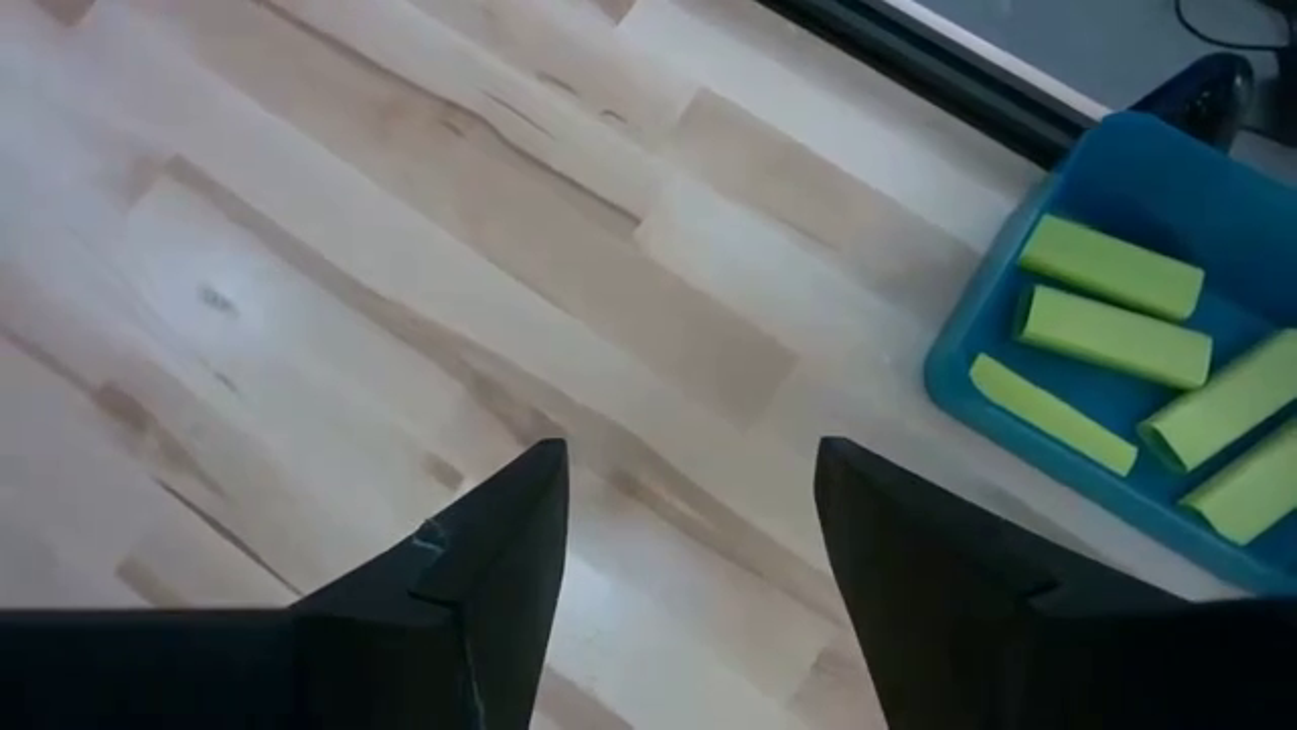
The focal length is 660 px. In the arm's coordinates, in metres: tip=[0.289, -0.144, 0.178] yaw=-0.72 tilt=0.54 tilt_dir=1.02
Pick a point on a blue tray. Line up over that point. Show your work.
Blue tray: pixel (1146, 183)
Where the gripper would land: (711, 473)
Error right in the picture ≈ 0.175 m
Error up in the picture ≈ 0.115 m
Picture right, in the arm's axes = (cos(yaw), sin(yaw)) = (cos(-0.72), sin(-0.72)) = (0.752, -0.659)
Picture up, in the arm's axes = (-sin(yaw), cos(yaw)) = (0.659, 0.752)
Move = error right * picture right + error up * picture up = 0.175 * (0.752, -0.659) + 0.115 * (0.659, 0.752) = (0.207, -0.029) m
Goal = tip + move = (0.289, -0.144) + (0.207, -0.029) = (0.496, -0.173) m
Length of the move = sqrt(0.207^2 + (-0.029)^2) = 0.209 m
Lined up already (within 0.02 m)? 0.209 >= 0.02, so no
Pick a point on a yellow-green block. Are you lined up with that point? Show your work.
Yellow-green block: pixel (1075, 254)
Where the gripper would land: (711, 473)
Error right in the picture ≈ 0.161 m
Error up in the picture ≈ 0.096 m
Picture right, in the arm's axes = (cos(yaw), sin(yaw)) = (cos(-0.72), sin(-0.72)) = (0.752, -0.659)
Picture up, in the arm's axes = (-sin(yaw), cos(yaw)) = (0.659, 0.752)
Move = error right * picture right + error up * picture up = 0.161 * (0.752, -0.659) + 0.096 * (0.659, 0.752) = (0.184, -0.034) m
Goal = tip + move = (0.289, -0.144) + (0.184, -0.034) = (0.473, -0.178) m
Length of the move = sqrt(0.184^2 + (-0.034)^2) = 0.187 m
Lined up (within 0.02 m)? 0.187 >= 0.02, so no
